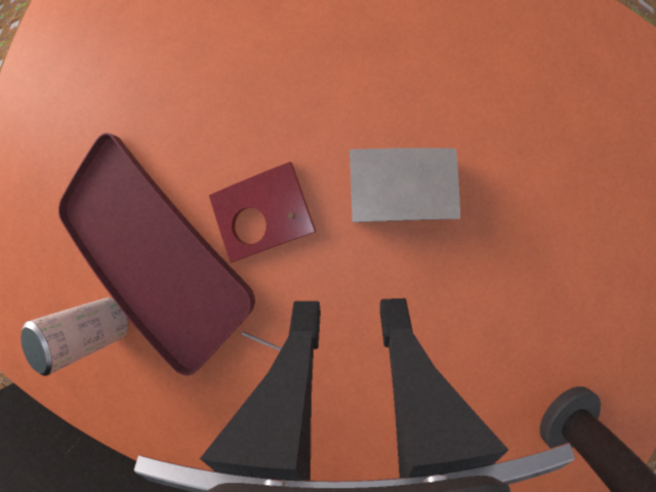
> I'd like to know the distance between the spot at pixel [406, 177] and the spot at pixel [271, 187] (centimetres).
12.5
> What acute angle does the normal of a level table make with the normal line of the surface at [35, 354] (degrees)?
0
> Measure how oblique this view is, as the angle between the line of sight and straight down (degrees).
6
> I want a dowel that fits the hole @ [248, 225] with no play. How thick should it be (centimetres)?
3.5
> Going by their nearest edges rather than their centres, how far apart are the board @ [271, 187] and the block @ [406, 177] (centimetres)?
3.6
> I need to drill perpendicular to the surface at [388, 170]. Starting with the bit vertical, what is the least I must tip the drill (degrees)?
0
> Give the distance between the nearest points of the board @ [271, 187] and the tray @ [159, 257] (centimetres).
0.6
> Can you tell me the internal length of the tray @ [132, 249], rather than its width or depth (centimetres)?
27.7
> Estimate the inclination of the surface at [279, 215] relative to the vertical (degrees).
90
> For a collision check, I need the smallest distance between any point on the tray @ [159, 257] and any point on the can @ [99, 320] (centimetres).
0.5
